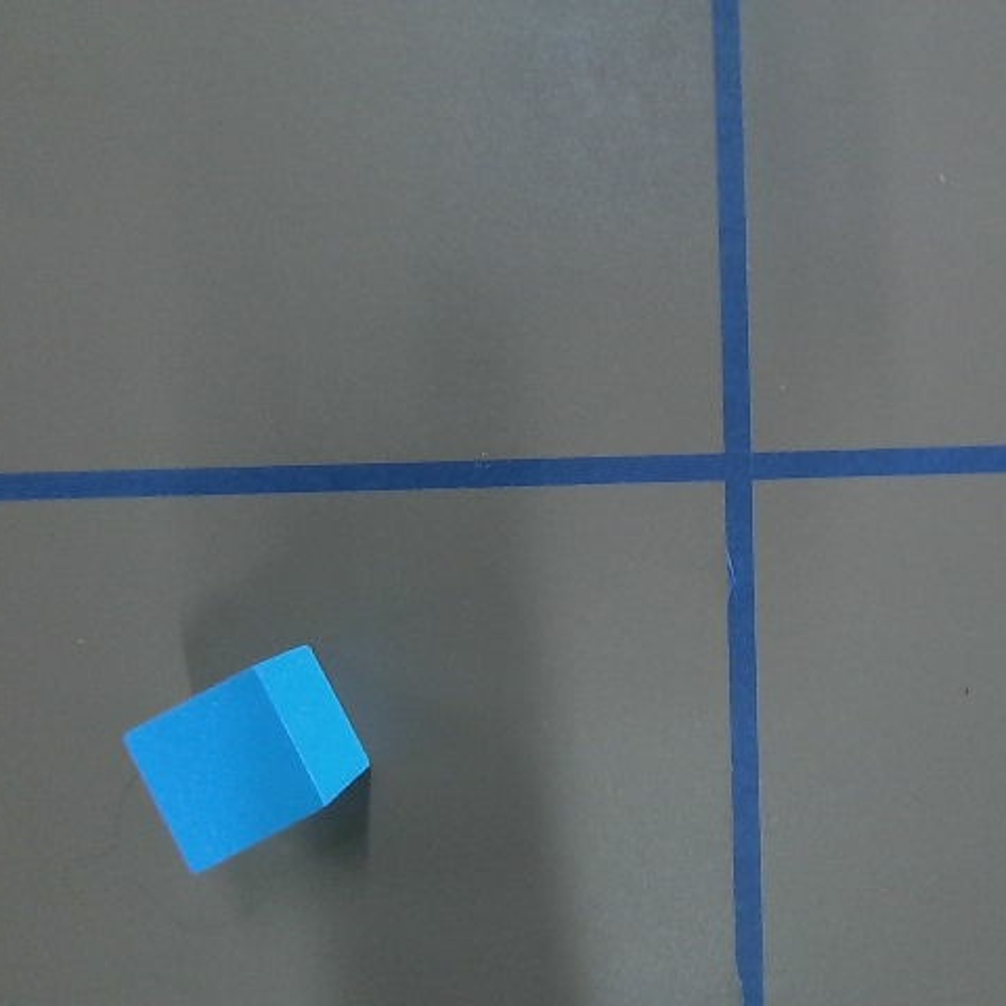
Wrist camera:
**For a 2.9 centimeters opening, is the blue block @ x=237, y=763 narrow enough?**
no

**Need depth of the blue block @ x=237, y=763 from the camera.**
approximately 302 millimeters

